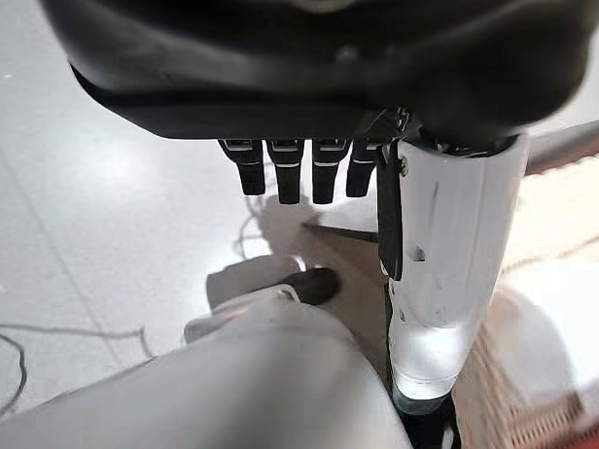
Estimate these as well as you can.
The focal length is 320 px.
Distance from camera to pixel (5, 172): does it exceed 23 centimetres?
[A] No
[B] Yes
B
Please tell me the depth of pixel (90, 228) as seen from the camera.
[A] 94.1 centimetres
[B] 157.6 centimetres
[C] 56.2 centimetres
C
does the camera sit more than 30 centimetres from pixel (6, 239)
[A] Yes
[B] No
A
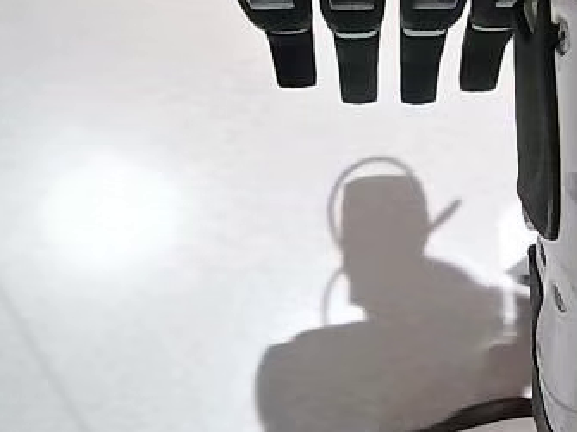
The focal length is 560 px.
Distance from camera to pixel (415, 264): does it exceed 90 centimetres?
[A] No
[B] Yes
A
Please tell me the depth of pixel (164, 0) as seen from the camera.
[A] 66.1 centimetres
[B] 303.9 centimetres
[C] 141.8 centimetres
A
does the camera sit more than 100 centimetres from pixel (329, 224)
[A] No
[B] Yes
A
